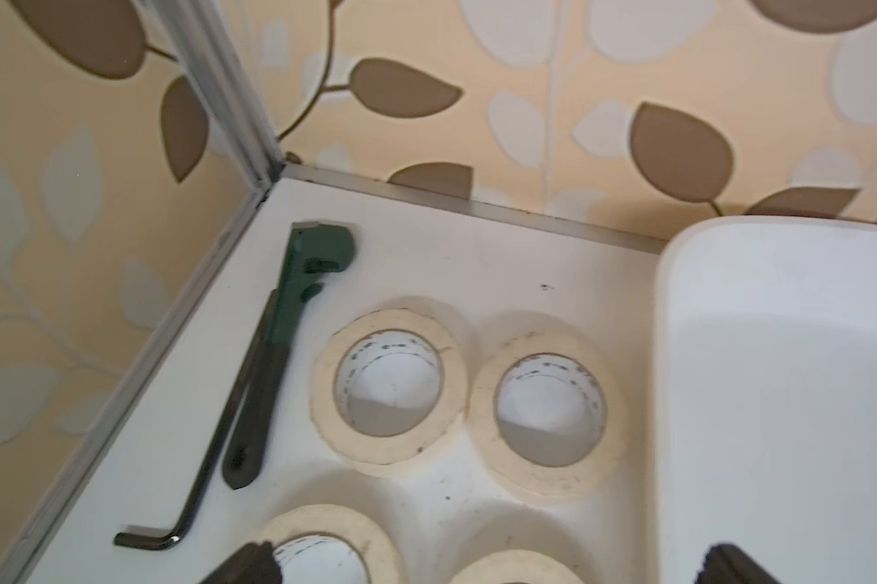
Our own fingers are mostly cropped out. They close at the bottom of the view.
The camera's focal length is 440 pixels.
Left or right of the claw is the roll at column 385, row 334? left
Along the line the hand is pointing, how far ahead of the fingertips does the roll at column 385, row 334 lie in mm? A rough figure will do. about 241mm
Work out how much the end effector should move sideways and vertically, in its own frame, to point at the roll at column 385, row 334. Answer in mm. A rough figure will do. left by 82mm / down by 79mm
